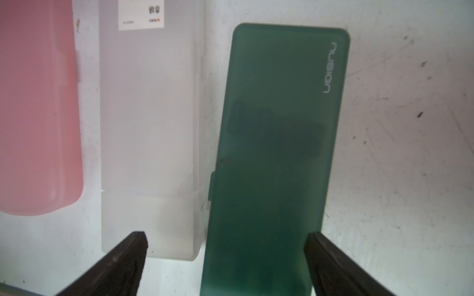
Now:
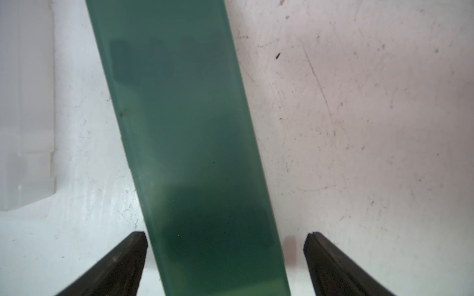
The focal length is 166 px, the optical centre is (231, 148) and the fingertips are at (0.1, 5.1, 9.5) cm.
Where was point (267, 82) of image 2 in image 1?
[409, 139]
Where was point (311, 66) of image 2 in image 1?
[457, 123]
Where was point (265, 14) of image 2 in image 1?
[405, 76]
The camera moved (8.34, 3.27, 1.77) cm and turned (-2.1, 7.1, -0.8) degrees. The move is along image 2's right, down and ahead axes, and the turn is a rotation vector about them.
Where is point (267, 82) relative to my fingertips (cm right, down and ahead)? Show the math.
Match in image 1: (409, 139)
Lens distortion: small
With the camera's turn undone = (409, 139) rotated by (2.1, -7.1, 0.8) degrees = (370, 136)
Disparity in x = 370 - 267 = 103 px
Pixels from centre = 370 - 231 = 139 px
Depth = (focal length * move right - pixels from centre * move ahead) / disparity = (166 * 8.34 - 139 * 1.77) / 103 = (1384.44 - 246.03) / 103 = 1138.41 / 103 = 11.1 cm
Right of the camera ≈ 2.4 cm
Down from the camera ≈ -4.1 cm
Offset = (right, down, depth) - fingertips = (2.4, -4.1, 11.1) - (0.1, 5.1, 9.5) = (2.3, -9.2, 1.6) cm
Between the fingers? no
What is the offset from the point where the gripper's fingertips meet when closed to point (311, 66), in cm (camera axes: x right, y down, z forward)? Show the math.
Match in image 1: (457, 123)
Lens distortion: small
With the camera's turn undone = (457, 123) rotated by (2.1, -7.1, 0.8) degrees = (408, 123)
Disparity in x = 408 - 311 = 97 px
Pixels from centre = 408 - 231 = 177 px
Depth = (focal length * move right - pixels from centre * move ahead) / disparity = (166 * 8.34 - 177 * 1.77) / 97 = (1384.44 - 313.29) / 97 = 1071.15 / 97 = 11.0 cm
Right of the camera ≈ 5.3 cm
Down from the camera ≈ -5.0 cm
Offset = (right, down, depth) - fingertips = (5.3, -5.0, 11.0) - (0.1, 5.1, 9.5) = (5.2, -10.1, 1.5) cm
Between the fingers? no
